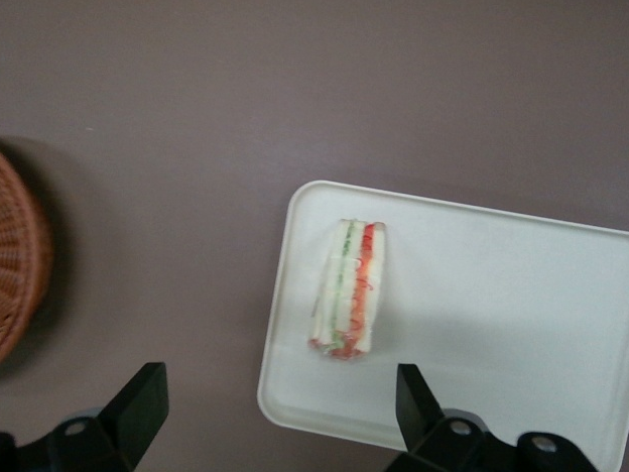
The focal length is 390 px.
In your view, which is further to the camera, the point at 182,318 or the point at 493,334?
the point at 182,318

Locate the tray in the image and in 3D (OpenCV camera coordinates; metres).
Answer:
(513, 300), at (0.206, 0.066, 0.402)

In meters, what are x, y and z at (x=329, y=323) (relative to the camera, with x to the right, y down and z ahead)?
(0.013, 0.080, 0.359)

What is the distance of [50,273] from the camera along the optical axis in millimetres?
440

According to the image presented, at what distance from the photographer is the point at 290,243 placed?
0.418 meters

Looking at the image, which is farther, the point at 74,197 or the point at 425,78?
the point at 74,197

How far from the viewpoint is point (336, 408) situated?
1.367 feet

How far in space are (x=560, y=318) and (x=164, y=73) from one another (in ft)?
1.618

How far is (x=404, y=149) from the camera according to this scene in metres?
0.409

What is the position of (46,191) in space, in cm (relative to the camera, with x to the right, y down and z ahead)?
(-30.2, -5.1, 43.9)

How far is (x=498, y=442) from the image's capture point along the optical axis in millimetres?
105

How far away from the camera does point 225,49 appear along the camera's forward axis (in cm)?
42.2

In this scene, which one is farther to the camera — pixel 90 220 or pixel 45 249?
pixel 90 220

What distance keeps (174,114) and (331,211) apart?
201mm

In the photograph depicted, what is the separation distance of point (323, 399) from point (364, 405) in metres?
0.045

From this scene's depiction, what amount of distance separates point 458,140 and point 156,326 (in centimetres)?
38.2

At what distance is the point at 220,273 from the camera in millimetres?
427

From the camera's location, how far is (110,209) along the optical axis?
1.426ft
